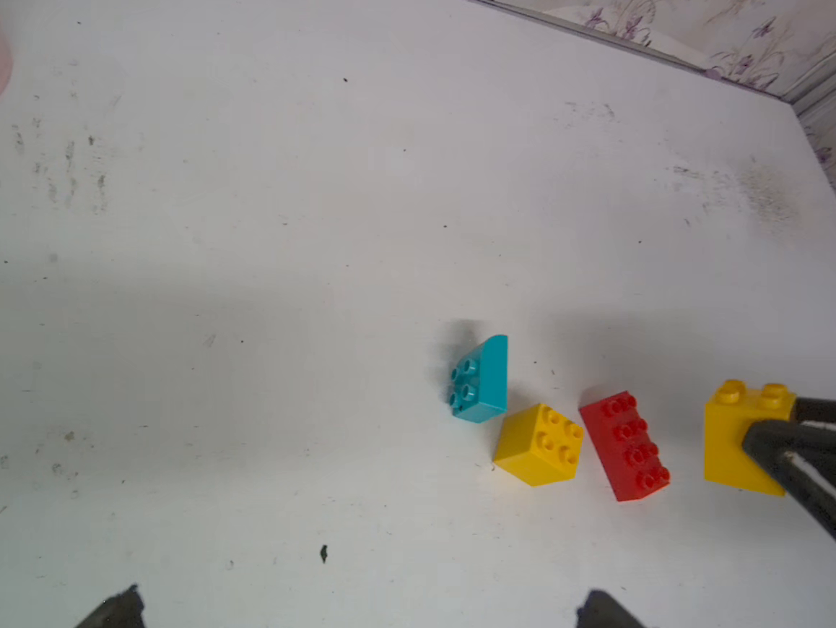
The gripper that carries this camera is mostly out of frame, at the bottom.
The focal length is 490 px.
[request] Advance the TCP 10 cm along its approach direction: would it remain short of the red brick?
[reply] yep
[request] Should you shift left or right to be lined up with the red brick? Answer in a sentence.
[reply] With respect to the fingers, the red brick is located on the right.
